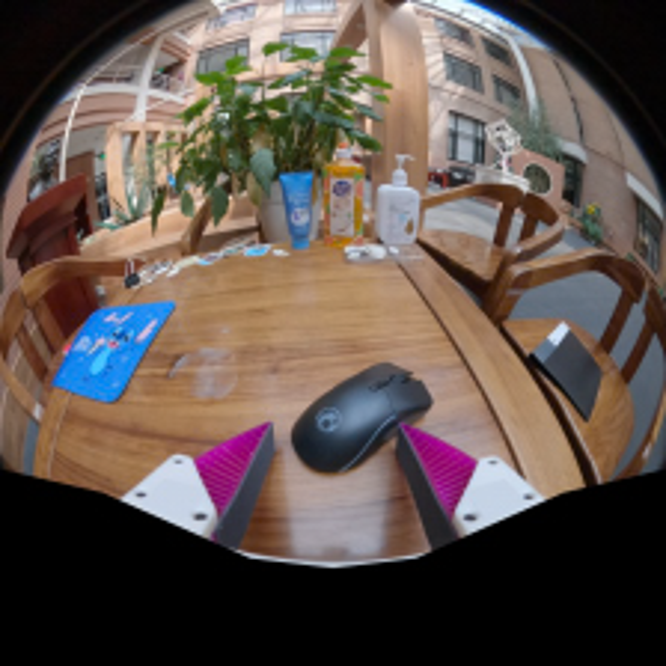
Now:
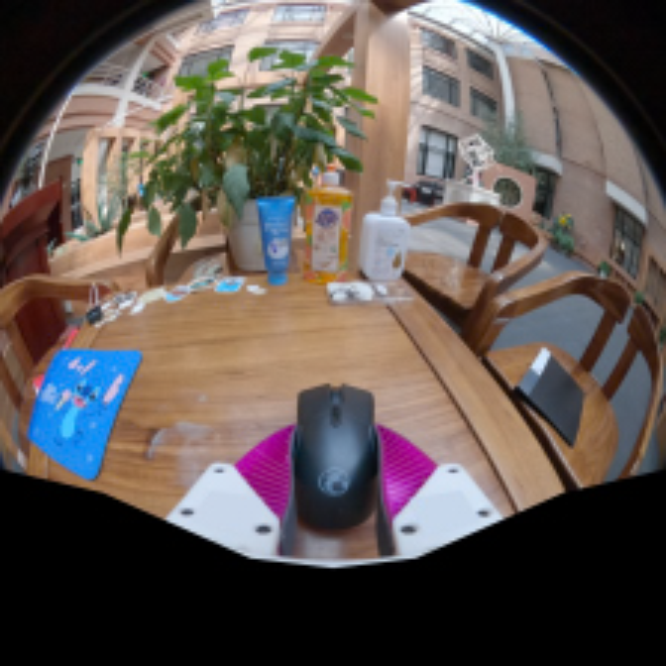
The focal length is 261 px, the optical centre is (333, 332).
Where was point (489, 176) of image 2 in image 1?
[518, 162]
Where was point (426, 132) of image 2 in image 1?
[454, 117]
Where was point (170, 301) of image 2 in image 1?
[203, 265]
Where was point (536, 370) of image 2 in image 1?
[553, 340]
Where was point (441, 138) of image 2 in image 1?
[469, 123]
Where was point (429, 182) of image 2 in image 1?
[460, 168]
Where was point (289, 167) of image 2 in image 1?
[313, 151]
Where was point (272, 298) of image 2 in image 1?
[294, 259]
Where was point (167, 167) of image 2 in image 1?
[197, 155]
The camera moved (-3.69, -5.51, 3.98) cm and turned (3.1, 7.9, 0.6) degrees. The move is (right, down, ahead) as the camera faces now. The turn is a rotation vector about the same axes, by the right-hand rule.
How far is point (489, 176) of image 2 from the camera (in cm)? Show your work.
In image 1: (518, 162)
Lens distortion: too large to triangulate
Estimated depth ≈ 516.9 cm
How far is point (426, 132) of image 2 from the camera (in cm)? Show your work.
In image 1: (454, 117)
Lens distortion: too large to triangulate
Estimated depth ≈ 535.4 cm
